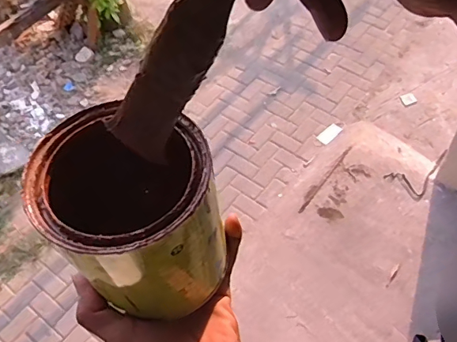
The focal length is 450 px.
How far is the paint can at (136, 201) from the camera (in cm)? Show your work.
Edge pixels: (121, 101), (122, 312)
Real size ~ 14.2 cm
Size in the image = sqrt((122 - 121)**2 + (312 - 101)**2) = 211 px
Distance = focal length * real size / size in the image = 450 * 14.2 / 211 = 30.3 cm
